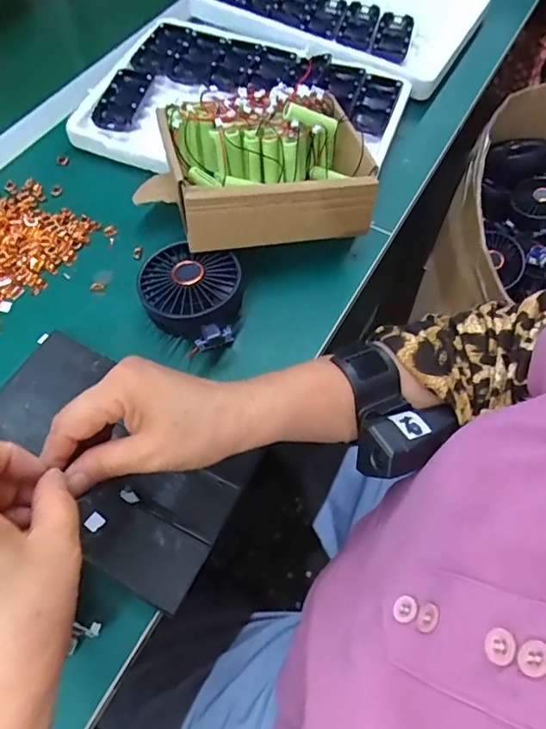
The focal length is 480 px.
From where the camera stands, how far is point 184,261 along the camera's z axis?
0.40 meters

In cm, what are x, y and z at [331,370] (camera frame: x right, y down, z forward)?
(3.7, 0.4, 30.9)

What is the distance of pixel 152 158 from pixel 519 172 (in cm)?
54.2

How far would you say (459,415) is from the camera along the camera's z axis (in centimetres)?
30.5

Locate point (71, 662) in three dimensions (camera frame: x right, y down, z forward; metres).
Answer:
(-0.128, 0.190, 0.307)

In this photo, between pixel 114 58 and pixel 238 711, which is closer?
pixel 238 711

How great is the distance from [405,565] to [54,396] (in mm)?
293

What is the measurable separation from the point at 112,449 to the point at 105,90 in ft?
1.43

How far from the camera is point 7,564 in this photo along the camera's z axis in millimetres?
192

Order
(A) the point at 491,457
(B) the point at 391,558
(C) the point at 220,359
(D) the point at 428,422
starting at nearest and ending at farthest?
(A) the point at 491,457
(B) the point at 391,558
(D) the point at 428,422
(C) the point at 220,359

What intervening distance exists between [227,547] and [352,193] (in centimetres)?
83.7

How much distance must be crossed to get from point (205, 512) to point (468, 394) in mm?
198

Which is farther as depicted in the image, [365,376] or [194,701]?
[194,701]

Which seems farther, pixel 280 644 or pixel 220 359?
pixel 280 644

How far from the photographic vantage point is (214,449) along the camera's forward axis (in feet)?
0.91

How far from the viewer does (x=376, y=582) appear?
25.3 cm

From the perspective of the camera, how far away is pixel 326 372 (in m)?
0.31

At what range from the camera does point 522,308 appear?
1.082ft

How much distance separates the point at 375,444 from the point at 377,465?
0.01 meters

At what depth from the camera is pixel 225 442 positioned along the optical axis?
0.912 ft

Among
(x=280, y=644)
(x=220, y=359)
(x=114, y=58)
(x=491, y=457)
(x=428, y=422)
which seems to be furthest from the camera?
(x=114, y=58)

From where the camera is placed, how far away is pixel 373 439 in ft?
0.92

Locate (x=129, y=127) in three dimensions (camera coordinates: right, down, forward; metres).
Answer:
(-0.152, -0.251, 0.508)
